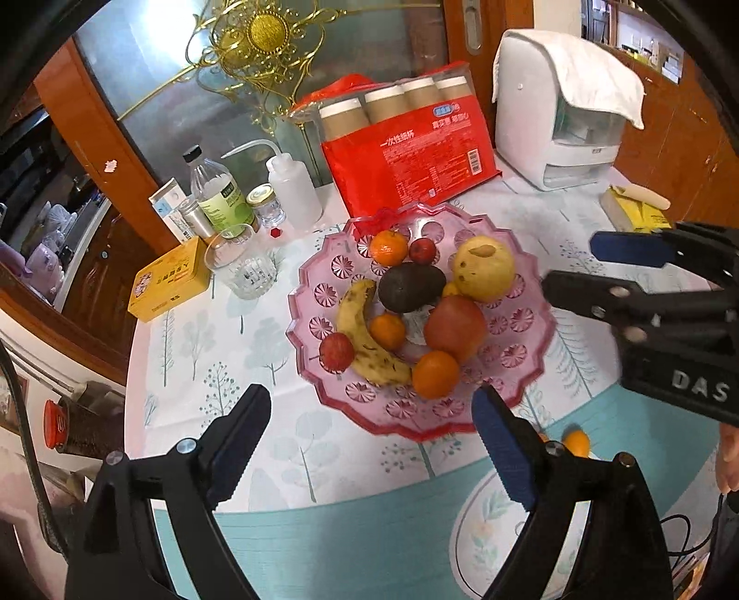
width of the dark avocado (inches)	2.0
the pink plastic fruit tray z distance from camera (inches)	9.8
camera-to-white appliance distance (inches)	12.1
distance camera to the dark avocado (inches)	12.0
